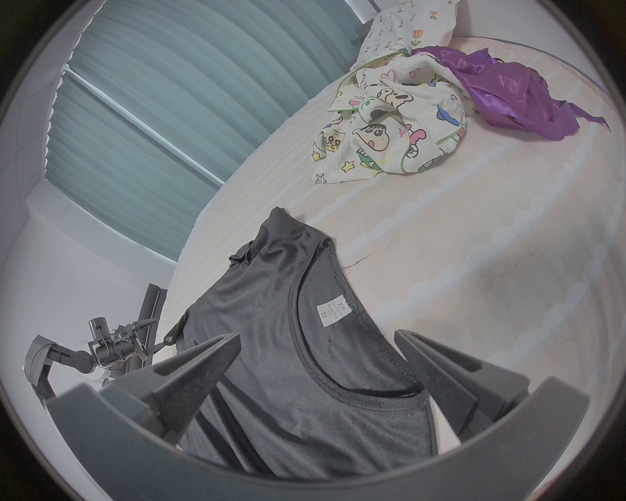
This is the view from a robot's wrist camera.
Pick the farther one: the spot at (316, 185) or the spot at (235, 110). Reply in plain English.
Farther: the spot at (235, 110)

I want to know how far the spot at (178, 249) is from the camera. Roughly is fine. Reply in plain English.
The depth is 78 inches.

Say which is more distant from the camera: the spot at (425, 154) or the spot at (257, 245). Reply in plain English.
The spot at (257, 245) is the farther one.

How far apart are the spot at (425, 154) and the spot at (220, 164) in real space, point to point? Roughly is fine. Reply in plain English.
approx 65 inches

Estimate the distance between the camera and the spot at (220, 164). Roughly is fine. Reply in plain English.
The depth is 52 inches.

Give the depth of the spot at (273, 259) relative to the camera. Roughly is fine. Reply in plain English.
That's 10 inches.

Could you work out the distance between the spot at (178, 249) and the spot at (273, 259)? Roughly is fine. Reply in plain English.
Close to 98 inches.

